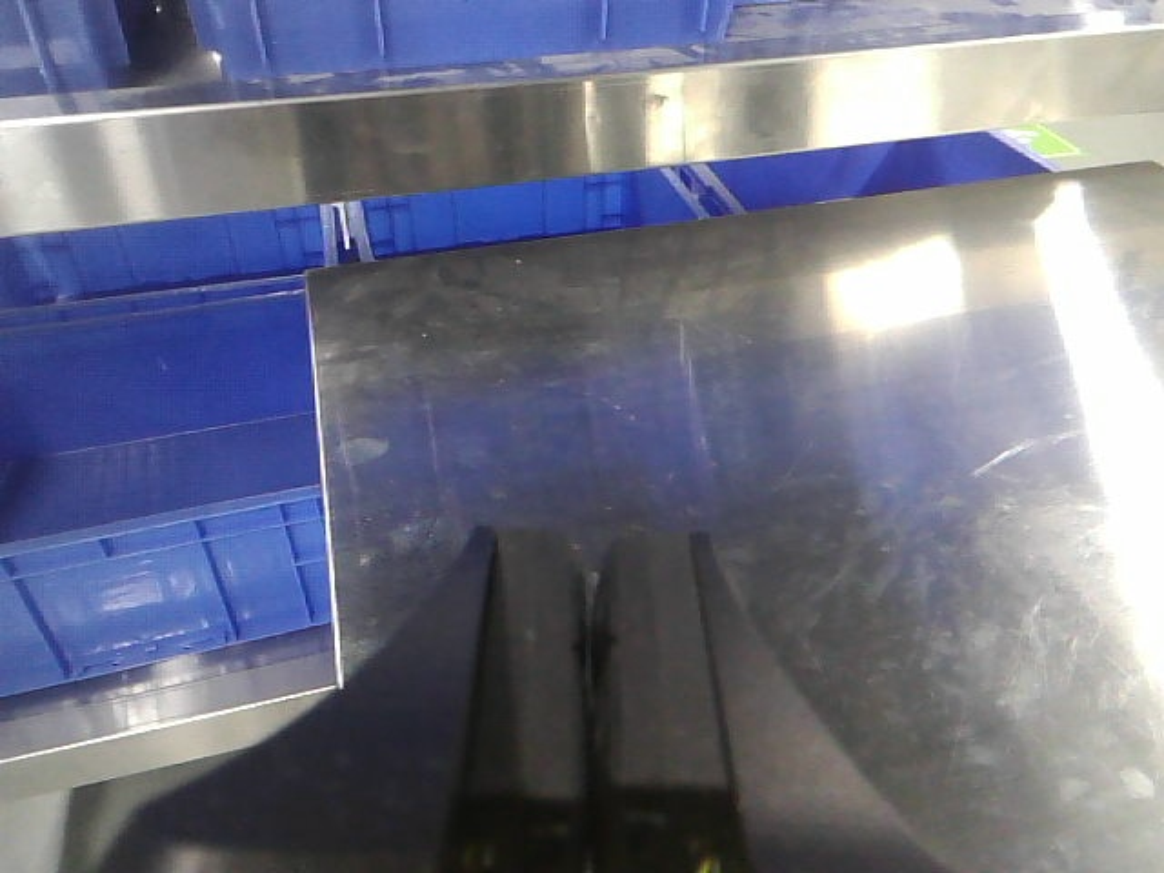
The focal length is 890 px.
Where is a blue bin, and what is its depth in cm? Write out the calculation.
Location: (264, 37)
Edges: (200, 40), (713, 40)
Span in pixels = 713 - 200 = 513 px
Real span ≈ 27.4 cm
Distance from the camera = focal length · real span / span in pixels = 890 · 27.4 / 513 = 47.5 cm
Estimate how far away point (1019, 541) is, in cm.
37.8
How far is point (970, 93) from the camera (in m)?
0.493
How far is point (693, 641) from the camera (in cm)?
9.2
